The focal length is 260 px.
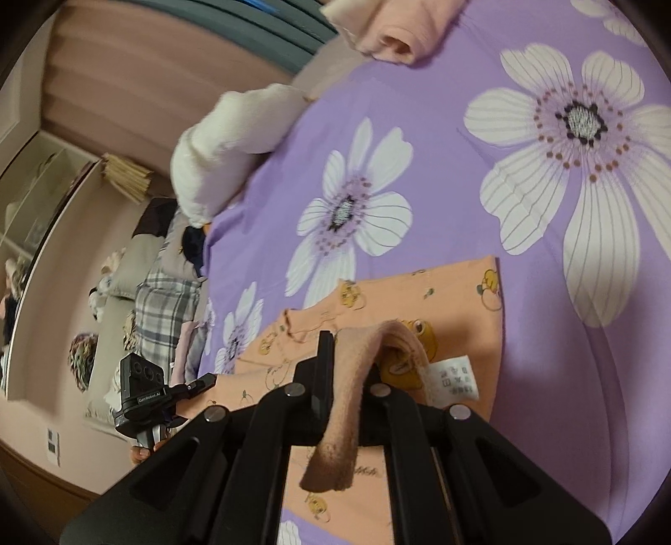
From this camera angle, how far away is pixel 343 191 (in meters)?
0.33

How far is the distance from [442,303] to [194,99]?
1438mm

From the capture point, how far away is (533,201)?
0.417 feet

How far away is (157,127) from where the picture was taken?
3.359 feet

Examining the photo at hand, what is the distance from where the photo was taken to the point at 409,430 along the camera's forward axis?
61mm

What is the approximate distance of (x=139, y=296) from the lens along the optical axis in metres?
0.92

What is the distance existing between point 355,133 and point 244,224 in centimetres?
36.2

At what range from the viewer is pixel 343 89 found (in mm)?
344

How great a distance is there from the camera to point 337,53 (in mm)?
520

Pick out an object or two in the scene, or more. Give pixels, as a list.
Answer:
- label (457,377)

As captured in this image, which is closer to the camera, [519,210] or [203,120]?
[519,210]

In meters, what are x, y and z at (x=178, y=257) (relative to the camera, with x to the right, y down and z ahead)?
(-0.659, -0.074, 0.925)

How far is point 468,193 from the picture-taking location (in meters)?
0.17

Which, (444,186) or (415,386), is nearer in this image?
(415,386)

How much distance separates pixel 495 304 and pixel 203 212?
64.5 cm

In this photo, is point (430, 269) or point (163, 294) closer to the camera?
point (430, 269)

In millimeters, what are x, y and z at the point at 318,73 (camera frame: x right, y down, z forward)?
(-52, -566, 562)

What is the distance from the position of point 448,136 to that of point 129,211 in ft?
6.25
